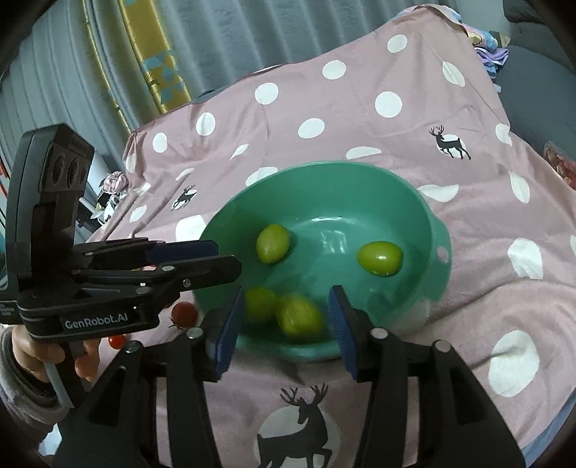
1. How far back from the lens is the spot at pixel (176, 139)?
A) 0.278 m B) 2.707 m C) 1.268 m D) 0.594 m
D) 0.594 m
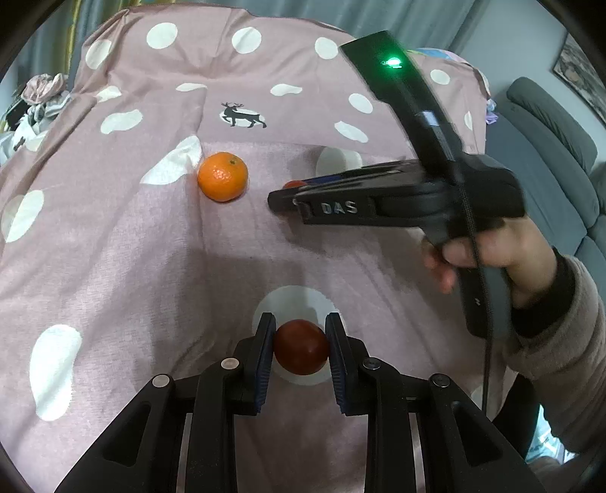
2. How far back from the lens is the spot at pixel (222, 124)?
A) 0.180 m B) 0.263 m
B) 0.263 m
